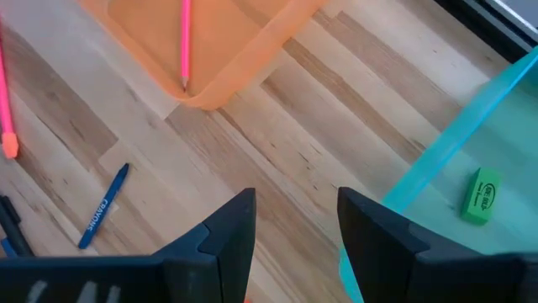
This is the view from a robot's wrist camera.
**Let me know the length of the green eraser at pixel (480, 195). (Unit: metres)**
0.051 m end to end.

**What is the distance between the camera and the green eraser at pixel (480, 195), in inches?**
Maybe 9.5 in.

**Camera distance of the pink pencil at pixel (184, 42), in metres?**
Roughly 0.269 m from the viewpoint.

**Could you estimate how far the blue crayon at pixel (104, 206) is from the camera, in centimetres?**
The depth is 25.8 cm.

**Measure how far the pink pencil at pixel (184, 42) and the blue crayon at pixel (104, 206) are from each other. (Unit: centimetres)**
17.7 cm

